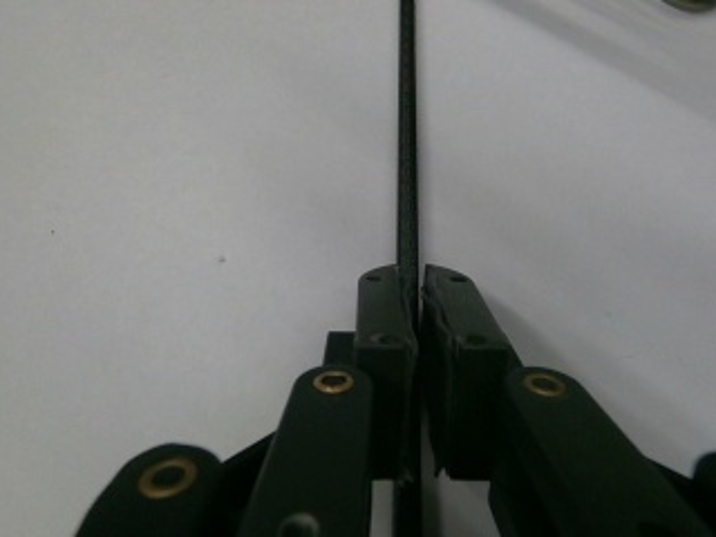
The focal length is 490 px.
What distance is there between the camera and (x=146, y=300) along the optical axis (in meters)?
0.116

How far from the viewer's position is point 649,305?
10.5 centimetres

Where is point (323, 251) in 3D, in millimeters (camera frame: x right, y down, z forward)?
(-8, -4, 117)

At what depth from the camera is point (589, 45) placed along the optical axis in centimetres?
13.2

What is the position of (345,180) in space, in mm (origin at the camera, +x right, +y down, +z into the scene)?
(-3, -22, 123)

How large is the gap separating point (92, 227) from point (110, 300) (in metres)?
0.022

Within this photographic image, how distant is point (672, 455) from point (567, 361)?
1.00 inches

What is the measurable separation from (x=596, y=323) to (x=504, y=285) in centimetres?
2.1

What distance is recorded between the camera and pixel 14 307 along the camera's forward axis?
119mm

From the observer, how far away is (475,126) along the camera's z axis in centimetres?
12.6

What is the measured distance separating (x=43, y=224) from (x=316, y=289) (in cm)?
7.6

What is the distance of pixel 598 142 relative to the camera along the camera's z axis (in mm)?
120

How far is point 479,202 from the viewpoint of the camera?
4.63 inches

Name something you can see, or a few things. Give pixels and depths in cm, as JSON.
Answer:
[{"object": "stick", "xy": [406, 135], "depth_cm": 12.6}]

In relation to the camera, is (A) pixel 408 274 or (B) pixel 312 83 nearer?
(A) pixel 408 274

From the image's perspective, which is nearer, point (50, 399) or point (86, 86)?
point (50, 399)

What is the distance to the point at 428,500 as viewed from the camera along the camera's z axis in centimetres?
8.0

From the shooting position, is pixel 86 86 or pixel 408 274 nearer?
pixel 408 274
